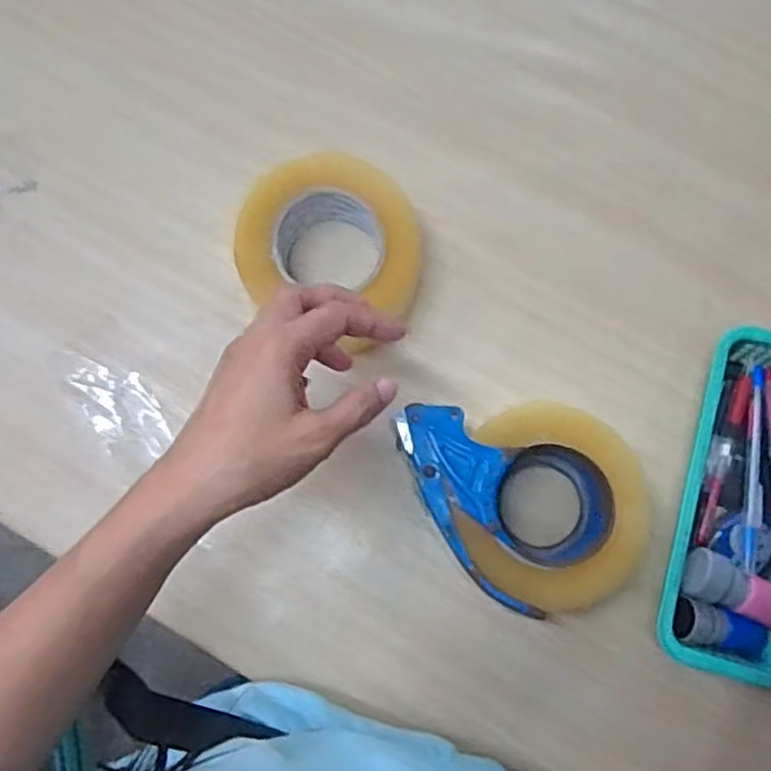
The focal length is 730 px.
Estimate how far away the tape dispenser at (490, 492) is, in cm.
49.0
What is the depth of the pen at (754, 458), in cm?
48.5
